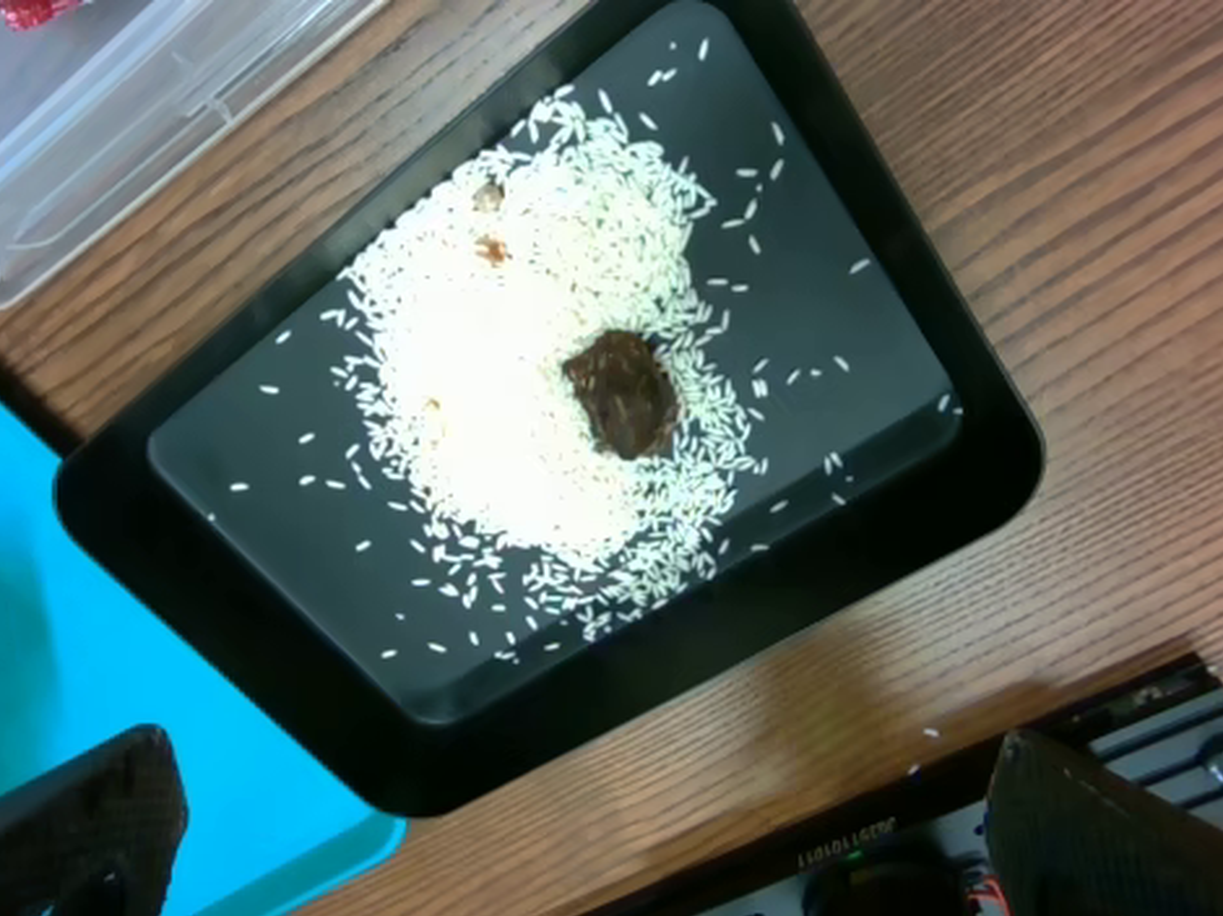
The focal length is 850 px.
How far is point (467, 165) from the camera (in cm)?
25.7
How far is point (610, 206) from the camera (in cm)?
25.9
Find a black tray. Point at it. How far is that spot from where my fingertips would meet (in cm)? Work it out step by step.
Where the fingertips would meet: at (578, 775), depth ≈ 9.5 cm
Black tray: at (428, 727), depth ≈ 35.6 cm
Forward = object depth - fingertip depth = 35.6 - 9.5 = 26.1 cm
Right of the fingertips ≈ -6.4 cm
Down from the fingertips ≈ 7.6 cm
Total distance = √(forward² + right² + down²) = √(26.1² + (-6.4)² + 7.6²) = 27.9 cm
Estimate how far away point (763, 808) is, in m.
0.366
